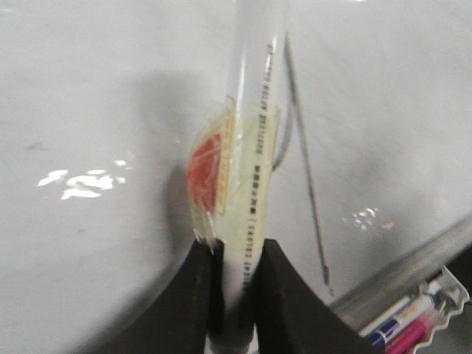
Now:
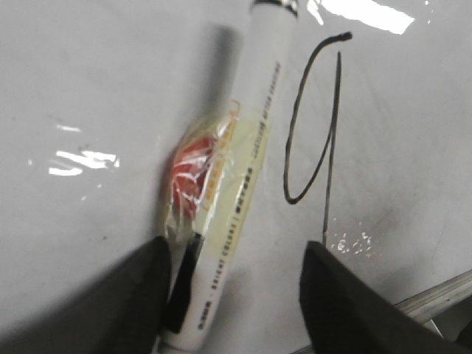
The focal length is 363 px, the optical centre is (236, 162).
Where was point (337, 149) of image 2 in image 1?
[303, 110]
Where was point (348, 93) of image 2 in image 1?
[300, 52]
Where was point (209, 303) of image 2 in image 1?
moved
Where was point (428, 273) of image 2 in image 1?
[431, 219]
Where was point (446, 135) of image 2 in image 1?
[414, 79]
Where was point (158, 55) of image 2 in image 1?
[88, 42]
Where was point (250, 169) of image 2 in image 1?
moved
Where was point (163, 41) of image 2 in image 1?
[90, 27]
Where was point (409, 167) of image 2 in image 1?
[383, 116]
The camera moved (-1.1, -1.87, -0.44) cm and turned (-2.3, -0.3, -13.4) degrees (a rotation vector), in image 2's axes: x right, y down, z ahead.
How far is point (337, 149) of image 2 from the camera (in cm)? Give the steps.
Match in image 1: (303, 110)
Lens distortion: small
With the camera's turn undone = (303, 110) rotated by (2.3, 0.3, 13.4) degrees = (317, 112)
Parallax in y = 112 - 149 = -37 px
Pixels from centre = 112 - 162 = -50 px
Depth = (focal length · move down - pixels from centre · move ahead) / parallax = (363 · (-1.87) - (-50) · (-0.44)) / (-37) = (-678.81 - 22) / (-37) = -700.81 / (-37) = 18.9 cm
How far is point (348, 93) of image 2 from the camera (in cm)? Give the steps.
Match in image 1: (300, 52)
Lens distortion: small
With the camera's turn undone = (300, 52) rotated by (2.3, 0.3, 13.4) degrees = (329, 54)
Parallax in y = 54 - 93 = -39 px
Pixels from centre = 54 - 162 = -108 px
Depth = (focal length · move down - pixels from centre · move ahead) / parallax = (363 · (-1.87) - (-108) · (-0.44)) / (-39) = (-678.81 - 47.52) / (-39) = -726.33 / (-39) = 18.6 cm
